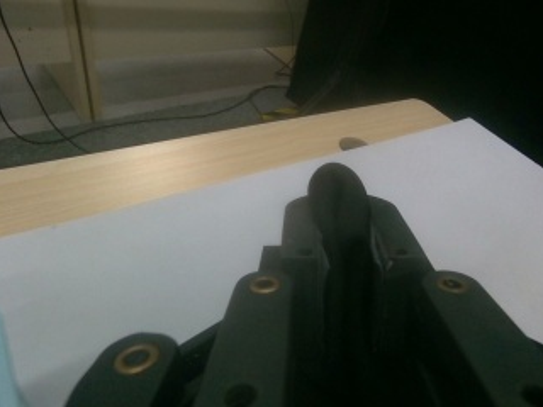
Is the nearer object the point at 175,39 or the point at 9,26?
the point at 9,26

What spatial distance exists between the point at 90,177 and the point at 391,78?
48.52 inches

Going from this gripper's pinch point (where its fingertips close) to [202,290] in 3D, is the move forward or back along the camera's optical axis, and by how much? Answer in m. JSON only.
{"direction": "forward", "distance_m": 0.157}

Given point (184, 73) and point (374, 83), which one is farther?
point (184, 73)

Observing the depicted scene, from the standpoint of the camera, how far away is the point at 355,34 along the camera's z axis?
133.9 cm

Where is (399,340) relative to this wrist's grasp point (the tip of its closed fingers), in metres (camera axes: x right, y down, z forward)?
(0.007, 0.021, -0.039)

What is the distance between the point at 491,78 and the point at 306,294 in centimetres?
114.0

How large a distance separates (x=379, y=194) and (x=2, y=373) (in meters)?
0.338

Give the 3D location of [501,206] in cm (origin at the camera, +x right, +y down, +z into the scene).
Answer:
(28.0, 0.3, 42.5)

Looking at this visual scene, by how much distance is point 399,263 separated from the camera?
74 millimetres

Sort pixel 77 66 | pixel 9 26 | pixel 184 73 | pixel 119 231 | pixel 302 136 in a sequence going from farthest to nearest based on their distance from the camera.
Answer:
pixel 184 73 > pixel 77 66 > pixel 9 26 > pixel 302 136 > pixel 119 231

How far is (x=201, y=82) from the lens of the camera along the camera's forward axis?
70.77 inches

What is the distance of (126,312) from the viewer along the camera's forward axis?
0.812 feet

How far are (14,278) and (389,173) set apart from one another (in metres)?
0.360

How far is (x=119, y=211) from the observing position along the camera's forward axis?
0.307 meters

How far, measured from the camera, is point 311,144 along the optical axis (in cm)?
47.0

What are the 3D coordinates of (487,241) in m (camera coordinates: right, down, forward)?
(0.230, 0.041, 0.372)

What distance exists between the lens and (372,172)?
1.372 ft

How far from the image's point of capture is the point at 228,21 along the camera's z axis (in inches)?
57.67

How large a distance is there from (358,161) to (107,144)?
3.797ft

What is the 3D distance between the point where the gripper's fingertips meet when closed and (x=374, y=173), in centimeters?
32.3

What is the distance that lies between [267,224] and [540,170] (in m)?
0.450

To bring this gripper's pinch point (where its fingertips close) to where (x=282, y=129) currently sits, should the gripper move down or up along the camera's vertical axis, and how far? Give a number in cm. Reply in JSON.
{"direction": "up", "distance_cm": 10.4}

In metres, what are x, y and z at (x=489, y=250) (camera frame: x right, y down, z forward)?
(0.226, 0.048, 0.362)

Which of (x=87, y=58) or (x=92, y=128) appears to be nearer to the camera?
(x=87, y=58)

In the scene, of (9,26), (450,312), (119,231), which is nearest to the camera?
(450,312)

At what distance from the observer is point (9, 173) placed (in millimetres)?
341
